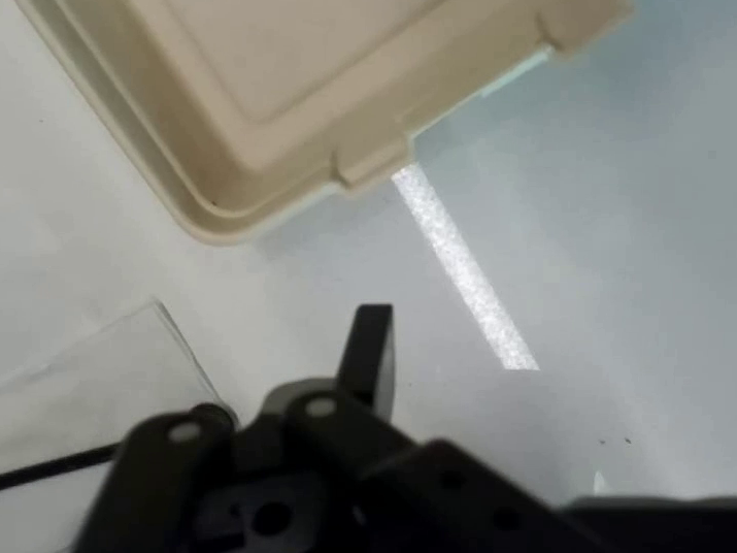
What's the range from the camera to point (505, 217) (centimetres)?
28.7 centimetres

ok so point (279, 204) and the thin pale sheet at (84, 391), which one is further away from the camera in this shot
the thin pale sheet at (84, 391)

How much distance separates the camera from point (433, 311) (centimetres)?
30.3 centimetres

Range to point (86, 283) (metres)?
0.333 metres

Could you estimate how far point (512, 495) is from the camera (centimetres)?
8.9 centimetres

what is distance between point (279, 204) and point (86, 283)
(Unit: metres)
0.112 metres

